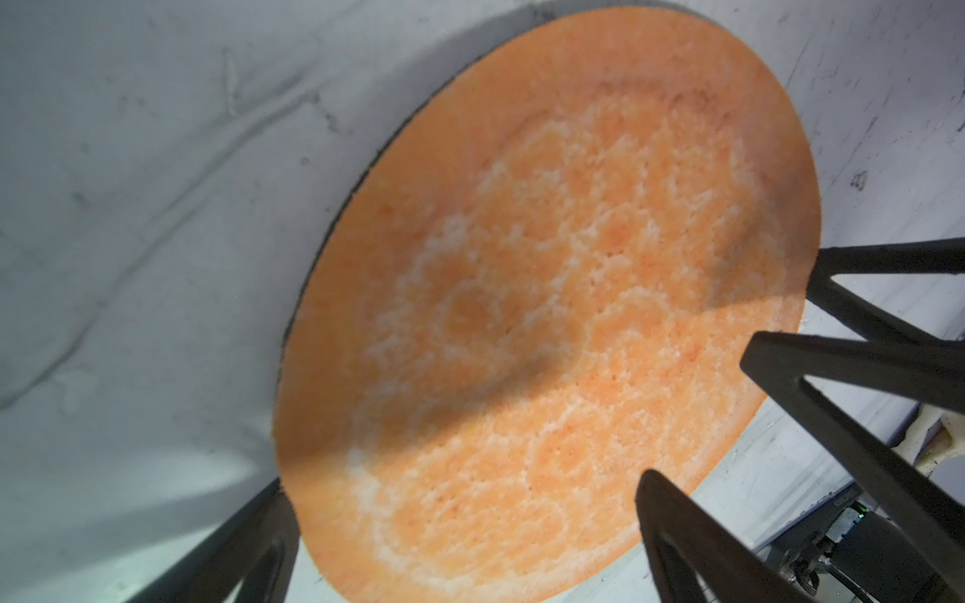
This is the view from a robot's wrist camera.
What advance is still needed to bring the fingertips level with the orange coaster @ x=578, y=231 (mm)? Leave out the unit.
29
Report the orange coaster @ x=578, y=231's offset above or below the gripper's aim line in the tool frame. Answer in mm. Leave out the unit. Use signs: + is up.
61
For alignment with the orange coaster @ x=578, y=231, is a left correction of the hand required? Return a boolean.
false
